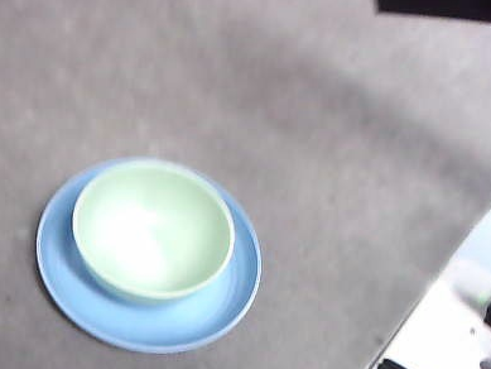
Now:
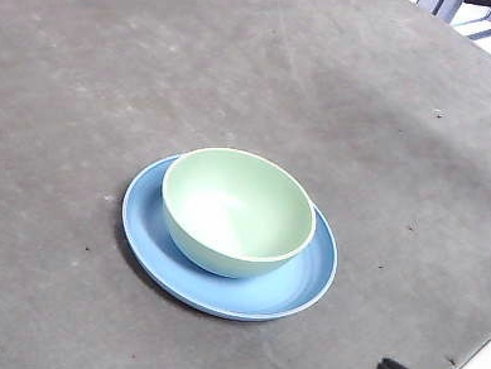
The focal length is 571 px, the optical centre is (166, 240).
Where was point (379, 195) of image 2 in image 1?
[299, 167]
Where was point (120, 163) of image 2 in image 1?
[29, 187]
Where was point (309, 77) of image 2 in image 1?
[218, 34]
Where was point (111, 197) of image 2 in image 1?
[25, 231]
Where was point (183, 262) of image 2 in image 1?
[109, 297]
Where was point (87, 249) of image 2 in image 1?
[8, 300]
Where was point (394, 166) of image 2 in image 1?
[312, 128]
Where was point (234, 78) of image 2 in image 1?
[138, 52]
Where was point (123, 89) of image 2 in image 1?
[19, 91]
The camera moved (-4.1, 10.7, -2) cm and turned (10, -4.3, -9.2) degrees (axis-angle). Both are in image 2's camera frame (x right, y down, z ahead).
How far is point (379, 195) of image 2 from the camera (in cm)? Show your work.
In image 1: (299, 167)
Lens distortion: small
Corrected for the turn = (299, 167) rotated by (-10, 4.3, 9.2) degrees = (347, 292)
Disparity in y = 292 - 195 = 97 px
Pixels from centre = 292 - 240 = 52 px
Depth = (focal length * move down - pixels from centre * move ahead) / disparity = (571 * 10.7 - 52 * (-2)) / 97 = (6109.7 - (-104)) / 97 = 6213.7 / 97 = 64.1 cm
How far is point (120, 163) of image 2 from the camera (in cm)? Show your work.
In image 1: (29, 187)
Lens distortion: small
Corrected for the turn = (29, 187) rotated by (-10, 4.3, 9.2) degrees = (76, 269)
Disparity in y = 269 - 163 = 106 px
Pixels from centre = 269 - 240 = 29 px
Depth = (focal length * move down - pixels from centre * move ahead) / disparity = (571 * 10.7 - 29 * (-2)) / 106 = (6109.7 - (-58)) / 106 = 6167.7 / 106 = 58.2 cm
